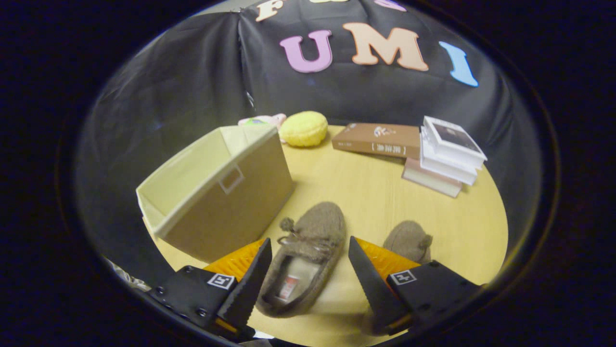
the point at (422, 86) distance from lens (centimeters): 44.0
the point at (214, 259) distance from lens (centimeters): 17.8
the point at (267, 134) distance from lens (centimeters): 23.6
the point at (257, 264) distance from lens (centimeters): 9.3
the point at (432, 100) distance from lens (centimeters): 45.8
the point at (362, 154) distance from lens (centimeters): 43.1
